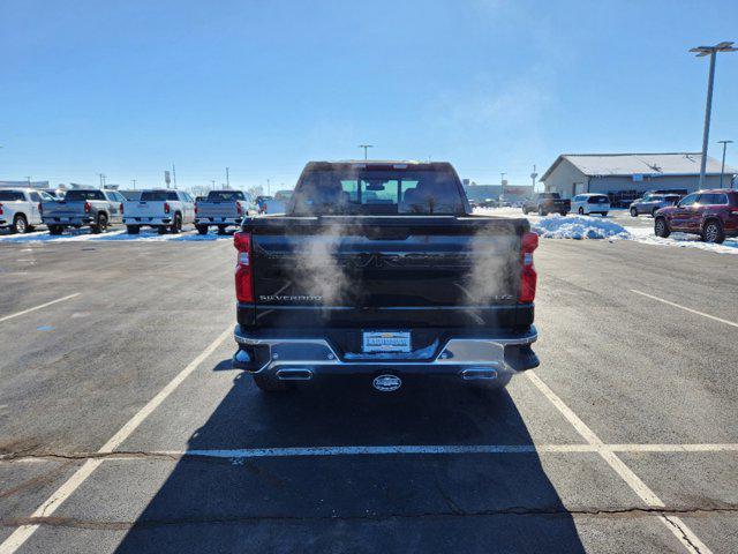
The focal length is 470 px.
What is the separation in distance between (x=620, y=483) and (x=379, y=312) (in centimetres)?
187

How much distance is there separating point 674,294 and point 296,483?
8568 mm

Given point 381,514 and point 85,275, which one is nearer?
point 381,514

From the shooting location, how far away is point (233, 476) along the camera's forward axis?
10.0ft

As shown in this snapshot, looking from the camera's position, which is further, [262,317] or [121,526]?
[262,317]

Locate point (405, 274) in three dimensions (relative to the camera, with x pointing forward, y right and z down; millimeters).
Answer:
(3254, 249, -20)

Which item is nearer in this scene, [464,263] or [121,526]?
[121,526]

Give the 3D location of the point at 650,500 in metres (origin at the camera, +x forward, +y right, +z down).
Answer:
(2.82, 1.68, 1.33)

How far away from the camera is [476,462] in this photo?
3223mm

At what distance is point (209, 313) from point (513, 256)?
5510mm

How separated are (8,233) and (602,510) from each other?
2808 centimetres

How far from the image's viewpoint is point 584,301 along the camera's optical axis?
8.23 meters

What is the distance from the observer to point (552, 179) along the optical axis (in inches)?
2586

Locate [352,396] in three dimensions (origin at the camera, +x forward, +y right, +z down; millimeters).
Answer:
(4301, -152, 1083)

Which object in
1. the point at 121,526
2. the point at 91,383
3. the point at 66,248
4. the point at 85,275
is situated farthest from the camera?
the point at 66,248

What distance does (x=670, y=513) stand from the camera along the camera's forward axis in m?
2.70

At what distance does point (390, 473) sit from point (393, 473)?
0.02 meters

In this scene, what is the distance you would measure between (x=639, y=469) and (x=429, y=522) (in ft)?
5.13

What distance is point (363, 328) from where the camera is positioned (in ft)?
10.9

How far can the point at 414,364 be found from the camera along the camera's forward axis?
328 centimetres

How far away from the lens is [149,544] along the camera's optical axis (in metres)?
2.46

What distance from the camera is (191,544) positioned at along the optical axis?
2453mm

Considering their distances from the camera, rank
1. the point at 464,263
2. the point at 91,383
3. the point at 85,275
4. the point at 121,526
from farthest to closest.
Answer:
the point at 85,275 → the point at 91,383 → the point at 464,263 → the point at 121,526
